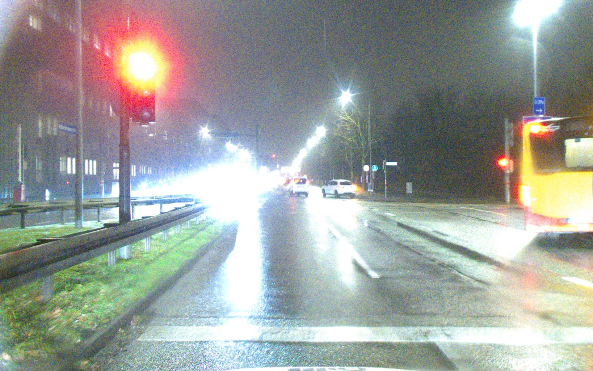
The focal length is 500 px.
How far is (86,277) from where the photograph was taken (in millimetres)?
6671

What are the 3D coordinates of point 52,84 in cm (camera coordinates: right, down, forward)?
(-2824, -1058, 5660)

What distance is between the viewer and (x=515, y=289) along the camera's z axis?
7426mm

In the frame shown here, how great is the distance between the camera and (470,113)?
2181 inches

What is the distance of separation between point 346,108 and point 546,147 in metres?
47.4

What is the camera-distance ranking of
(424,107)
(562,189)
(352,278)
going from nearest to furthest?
1. (352,278)
2. (562,189)
3. (424,107)

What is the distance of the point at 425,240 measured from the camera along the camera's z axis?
1322 cm

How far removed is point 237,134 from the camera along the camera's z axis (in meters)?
45.5

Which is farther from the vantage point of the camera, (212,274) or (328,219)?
(328,219)

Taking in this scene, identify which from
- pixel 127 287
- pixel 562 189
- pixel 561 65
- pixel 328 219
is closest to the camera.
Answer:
pixel 127 287

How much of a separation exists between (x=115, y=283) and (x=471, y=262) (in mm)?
6546

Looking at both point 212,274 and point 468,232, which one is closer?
point 212,274

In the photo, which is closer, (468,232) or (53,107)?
(468,232)

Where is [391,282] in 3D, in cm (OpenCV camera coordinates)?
(142, 150, 784)

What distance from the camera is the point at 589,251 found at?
450 inches

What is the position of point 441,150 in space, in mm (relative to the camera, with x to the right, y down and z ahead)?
(18153, -4003, 64479)

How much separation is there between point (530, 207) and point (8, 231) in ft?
43.8

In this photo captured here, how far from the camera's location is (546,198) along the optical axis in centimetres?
1216

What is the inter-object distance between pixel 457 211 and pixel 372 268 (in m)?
15.7

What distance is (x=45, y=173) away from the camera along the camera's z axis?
49334 mm

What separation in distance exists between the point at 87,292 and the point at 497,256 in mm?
8002

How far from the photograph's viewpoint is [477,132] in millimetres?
54861

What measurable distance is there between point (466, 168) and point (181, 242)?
48.8 m
